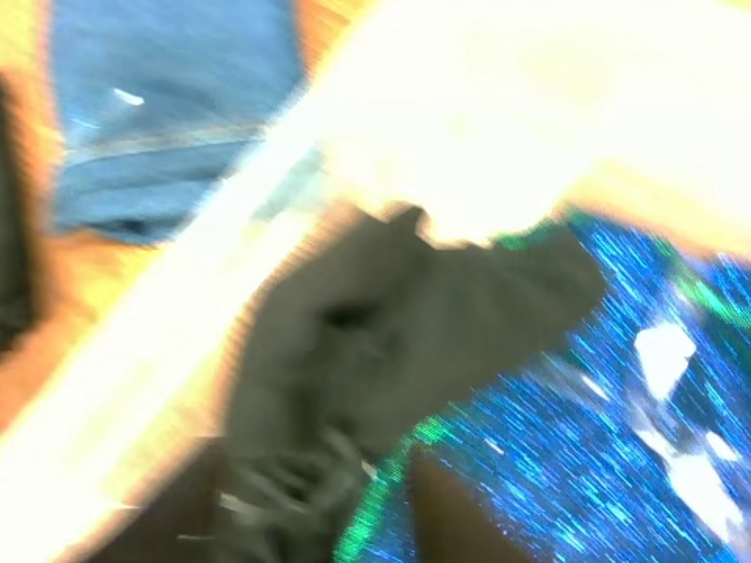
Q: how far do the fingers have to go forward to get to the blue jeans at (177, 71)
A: 11.2 inches
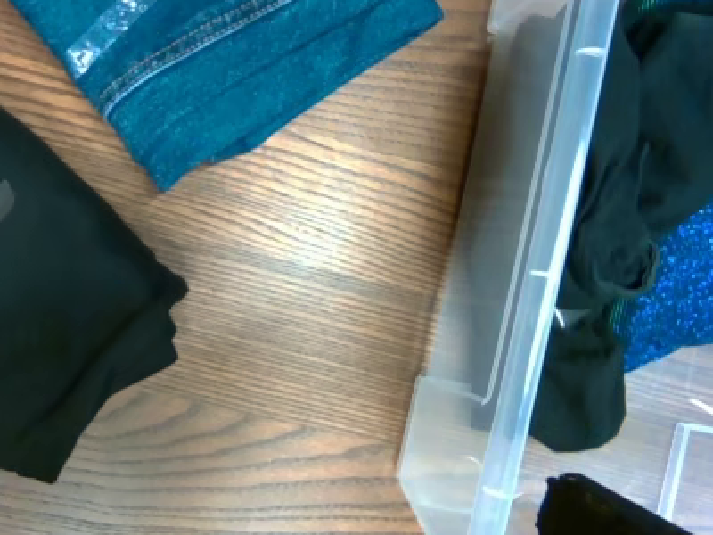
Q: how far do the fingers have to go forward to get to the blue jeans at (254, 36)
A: 9.2 inches
